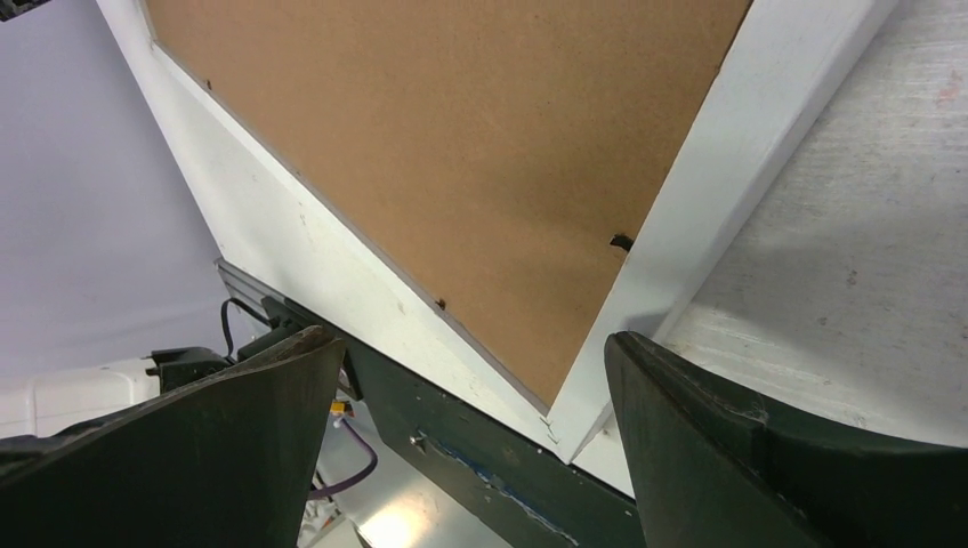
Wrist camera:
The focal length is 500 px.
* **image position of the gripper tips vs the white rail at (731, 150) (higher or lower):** Lower
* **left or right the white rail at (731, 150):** Right
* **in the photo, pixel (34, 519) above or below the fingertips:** Below
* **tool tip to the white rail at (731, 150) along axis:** 7 millimetres
